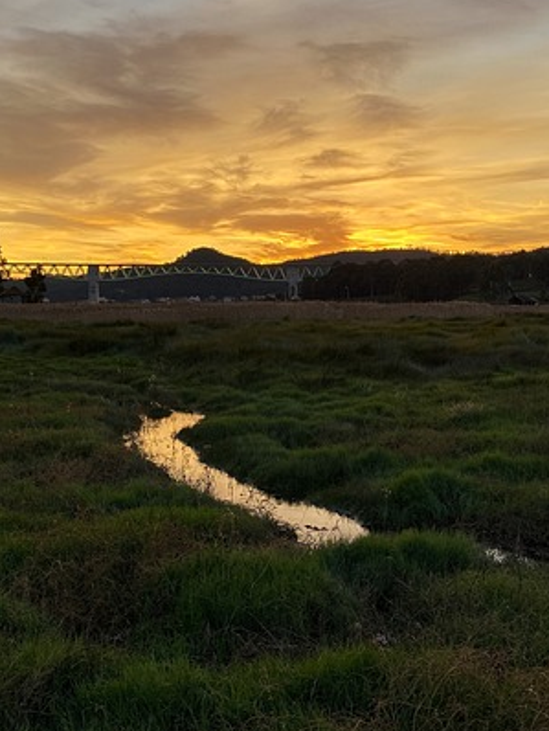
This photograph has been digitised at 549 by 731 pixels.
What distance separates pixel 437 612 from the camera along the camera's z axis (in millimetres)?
7470

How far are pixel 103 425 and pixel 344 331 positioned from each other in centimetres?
2489

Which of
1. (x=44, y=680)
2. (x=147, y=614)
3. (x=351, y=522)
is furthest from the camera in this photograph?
(x=351, y=522)

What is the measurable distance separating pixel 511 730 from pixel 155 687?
8.50 feet

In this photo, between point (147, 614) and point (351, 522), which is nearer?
point (147, 614)

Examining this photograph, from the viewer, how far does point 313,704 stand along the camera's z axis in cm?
554

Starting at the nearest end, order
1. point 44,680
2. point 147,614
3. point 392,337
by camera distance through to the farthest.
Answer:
1. point 44,680
2. point 147,614
3. point 392,337

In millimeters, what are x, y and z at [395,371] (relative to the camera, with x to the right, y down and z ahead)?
(4429, 236, 27901)

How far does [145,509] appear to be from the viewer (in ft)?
34.3

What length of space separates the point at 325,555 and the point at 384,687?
10.9ft

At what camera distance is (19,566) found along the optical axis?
8486mm

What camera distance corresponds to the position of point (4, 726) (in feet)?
18.2

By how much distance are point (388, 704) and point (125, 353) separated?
3480cm

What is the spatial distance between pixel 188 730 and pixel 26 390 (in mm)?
20560

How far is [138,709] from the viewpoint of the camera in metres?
5.69

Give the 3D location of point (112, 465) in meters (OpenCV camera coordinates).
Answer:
(-3.03, 1.88, 14.23)

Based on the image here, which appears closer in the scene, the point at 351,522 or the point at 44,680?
the point at 44,680

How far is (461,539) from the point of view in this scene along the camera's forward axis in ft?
31.7

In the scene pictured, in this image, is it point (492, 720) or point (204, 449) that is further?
point (204, 449)

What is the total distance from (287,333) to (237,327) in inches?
297

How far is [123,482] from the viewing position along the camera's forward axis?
13.1 m

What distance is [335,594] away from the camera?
7869 mm

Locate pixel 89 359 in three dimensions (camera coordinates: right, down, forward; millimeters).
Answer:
(-9004, -307, 36691)
